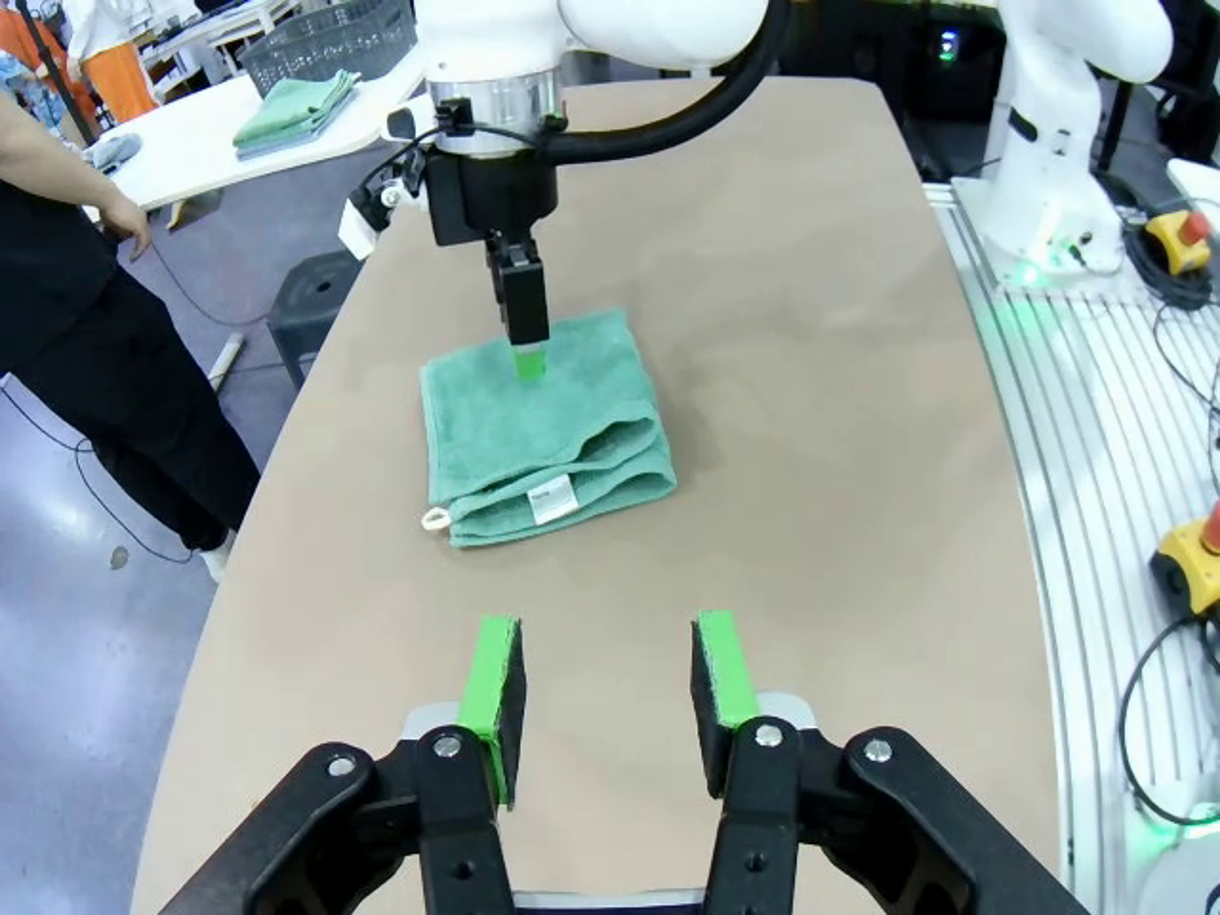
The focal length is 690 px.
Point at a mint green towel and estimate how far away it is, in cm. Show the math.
Location: (544, 420)
Edges: (428, 463), (657, 397)
Span in pixels = sqrt((657 - 428)^2 + (463 - 397)^2) = 238 px
Actual span ≈ 17.3 cm
Distance = focal length * actual span / span in pixels = 690 * 17.3 / 238 = 50.2 cm
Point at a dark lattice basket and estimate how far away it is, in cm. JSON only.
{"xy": [351, 29], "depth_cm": 98.1}
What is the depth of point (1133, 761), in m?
0.42
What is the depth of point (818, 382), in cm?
51.4
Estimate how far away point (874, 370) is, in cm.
51.4
